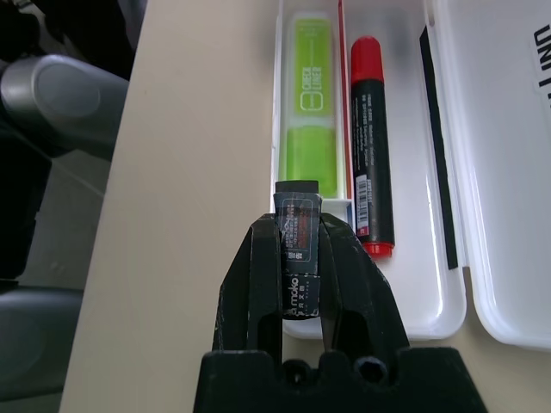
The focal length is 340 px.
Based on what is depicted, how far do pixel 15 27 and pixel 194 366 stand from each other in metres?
1.05

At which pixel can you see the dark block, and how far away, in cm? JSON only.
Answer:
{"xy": [300, 249], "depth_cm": 10.5}

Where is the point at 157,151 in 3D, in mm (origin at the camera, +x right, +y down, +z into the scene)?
(-62, -30, 185)

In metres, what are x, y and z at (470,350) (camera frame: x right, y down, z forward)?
(0.093, 0.067, 0.155)

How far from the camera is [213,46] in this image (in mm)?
205

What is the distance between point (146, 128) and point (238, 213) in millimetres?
72

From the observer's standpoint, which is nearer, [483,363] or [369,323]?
[369,323]

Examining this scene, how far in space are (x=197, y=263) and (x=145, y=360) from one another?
0.05 metres

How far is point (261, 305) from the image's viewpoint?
7.9cm

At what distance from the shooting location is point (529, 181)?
131mm

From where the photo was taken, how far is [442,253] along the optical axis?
161mm

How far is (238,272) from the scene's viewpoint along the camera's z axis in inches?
3.55

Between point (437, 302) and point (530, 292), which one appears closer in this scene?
point (530, 292)

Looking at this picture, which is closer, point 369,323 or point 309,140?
point 369,323

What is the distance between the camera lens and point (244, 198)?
0.579 ft

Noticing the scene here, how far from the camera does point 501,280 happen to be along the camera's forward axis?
0.453 ft

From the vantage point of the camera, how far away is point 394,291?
0.16 metres

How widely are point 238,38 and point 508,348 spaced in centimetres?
21.9
